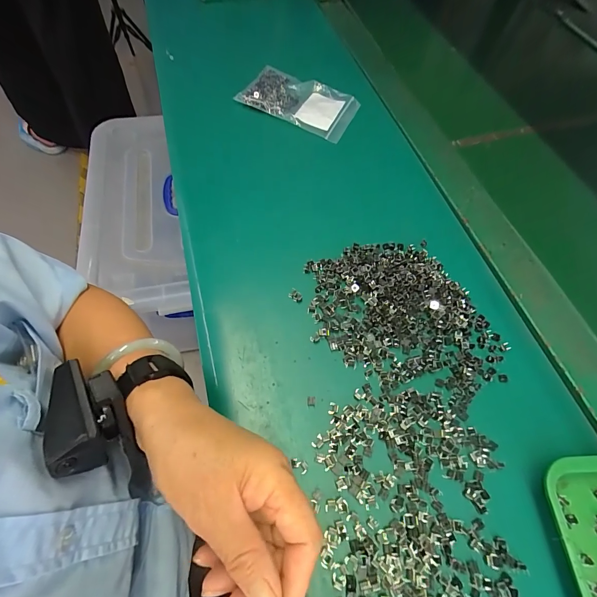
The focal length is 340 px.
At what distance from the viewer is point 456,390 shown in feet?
0.94

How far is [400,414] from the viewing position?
0.891ft

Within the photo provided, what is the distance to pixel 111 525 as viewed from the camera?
22.4cm

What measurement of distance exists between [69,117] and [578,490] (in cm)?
166.6

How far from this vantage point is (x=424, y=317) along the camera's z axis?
0.32 metres

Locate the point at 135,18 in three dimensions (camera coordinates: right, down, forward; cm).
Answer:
(-74.4, -127.7, 153.5)

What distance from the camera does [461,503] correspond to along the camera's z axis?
246mm

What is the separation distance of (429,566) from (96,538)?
0.713ft

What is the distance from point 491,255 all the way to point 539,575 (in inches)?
10.72

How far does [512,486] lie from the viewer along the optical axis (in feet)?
0.83

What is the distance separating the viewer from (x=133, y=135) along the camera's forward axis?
3.193 feet

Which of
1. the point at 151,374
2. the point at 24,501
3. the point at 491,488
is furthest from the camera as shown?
the point at 491,488

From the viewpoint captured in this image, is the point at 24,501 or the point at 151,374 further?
the point at 151,374

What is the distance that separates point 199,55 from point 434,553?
2.819ft

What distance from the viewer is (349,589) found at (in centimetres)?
21.7

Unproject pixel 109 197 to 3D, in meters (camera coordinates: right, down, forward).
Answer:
(-0.500, -0.267, 0.892)

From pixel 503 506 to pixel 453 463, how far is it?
4.2 centimetres

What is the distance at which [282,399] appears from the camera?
0.28 metres

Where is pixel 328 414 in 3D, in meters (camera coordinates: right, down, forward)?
(0.024, 0.093, 0.270)

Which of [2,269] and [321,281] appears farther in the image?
[321,281]

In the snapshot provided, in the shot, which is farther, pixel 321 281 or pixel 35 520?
pixel 321 281

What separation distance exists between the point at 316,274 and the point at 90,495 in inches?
9.54

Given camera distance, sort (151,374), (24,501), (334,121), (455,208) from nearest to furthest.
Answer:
(24,501) → (151,374) → (455,208) → (334,121)
